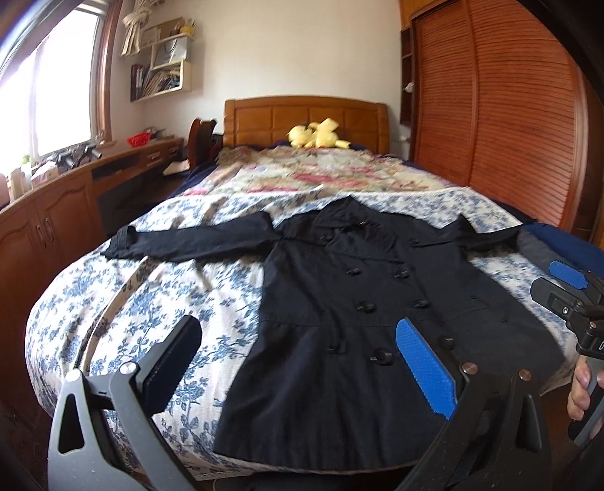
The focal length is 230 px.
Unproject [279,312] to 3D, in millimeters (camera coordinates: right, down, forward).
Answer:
(-27, 82, 305)

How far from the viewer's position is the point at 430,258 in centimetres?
44.6

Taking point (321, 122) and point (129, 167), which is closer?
point (129, 167)

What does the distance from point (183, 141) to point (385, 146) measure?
186.6 cm

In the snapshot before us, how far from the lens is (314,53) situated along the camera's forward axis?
4.884 feet

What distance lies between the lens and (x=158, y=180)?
1422 millimetres

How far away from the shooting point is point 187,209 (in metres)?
0.715

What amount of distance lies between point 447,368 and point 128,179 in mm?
1582

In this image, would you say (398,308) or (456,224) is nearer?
(398,308)

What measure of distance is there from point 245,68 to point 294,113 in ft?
2.112

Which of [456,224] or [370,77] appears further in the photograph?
[370,77]

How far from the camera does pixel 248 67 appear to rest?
1526mm

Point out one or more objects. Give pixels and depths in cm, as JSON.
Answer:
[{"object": "bed", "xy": [132, 295], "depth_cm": 33.5}, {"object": "black coat", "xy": [362, 302], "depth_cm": 32.9}]

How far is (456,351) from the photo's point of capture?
0.222 meters

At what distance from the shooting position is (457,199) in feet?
2.521

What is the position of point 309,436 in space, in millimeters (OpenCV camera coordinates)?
(9, 161, 155)

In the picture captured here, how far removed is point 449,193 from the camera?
2.670 feet

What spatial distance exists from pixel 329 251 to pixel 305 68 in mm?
1935
